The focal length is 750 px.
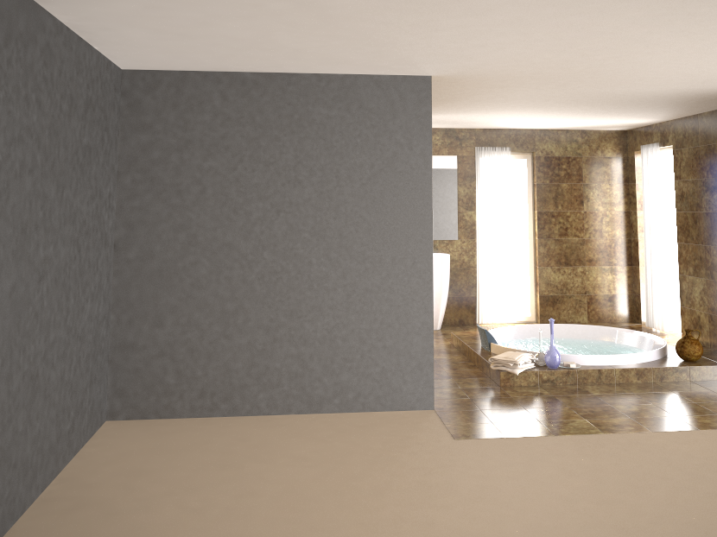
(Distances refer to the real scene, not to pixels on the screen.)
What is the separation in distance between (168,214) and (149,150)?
0.49 metres

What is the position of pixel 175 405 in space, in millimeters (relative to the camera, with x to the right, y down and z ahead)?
(-1289, 936, 5663)

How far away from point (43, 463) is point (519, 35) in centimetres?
351

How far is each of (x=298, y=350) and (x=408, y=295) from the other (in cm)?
89

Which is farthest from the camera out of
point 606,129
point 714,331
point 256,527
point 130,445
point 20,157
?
point 606,129

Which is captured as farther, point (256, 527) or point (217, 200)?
point (217, 200)

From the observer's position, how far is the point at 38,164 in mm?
3825

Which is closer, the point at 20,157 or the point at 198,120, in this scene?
the point at 20,157

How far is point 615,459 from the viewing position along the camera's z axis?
469cm

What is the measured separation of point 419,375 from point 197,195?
2.11 metres

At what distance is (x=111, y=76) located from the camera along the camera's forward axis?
16.8ft

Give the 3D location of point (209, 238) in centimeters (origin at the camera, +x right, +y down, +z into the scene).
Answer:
(-109, -23, 558)

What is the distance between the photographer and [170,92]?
215 inches

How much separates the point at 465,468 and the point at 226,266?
220 centimetres

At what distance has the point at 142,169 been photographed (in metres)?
5.50

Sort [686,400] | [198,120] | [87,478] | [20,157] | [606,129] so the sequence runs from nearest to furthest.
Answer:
[20,157] → [87,478] → [198,120] → [686,400] → [606,129]

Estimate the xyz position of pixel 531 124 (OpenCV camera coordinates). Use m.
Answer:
(2.15, -1.76, 9.06)

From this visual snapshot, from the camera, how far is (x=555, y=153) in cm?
963

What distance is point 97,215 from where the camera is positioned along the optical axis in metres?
5.02

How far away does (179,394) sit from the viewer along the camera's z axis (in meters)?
5.66

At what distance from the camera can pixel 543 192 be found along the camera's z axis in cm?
965

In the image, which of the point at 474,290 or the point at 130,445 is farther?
the point at 474,290

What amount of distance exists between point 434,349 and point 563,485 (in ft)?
12.7
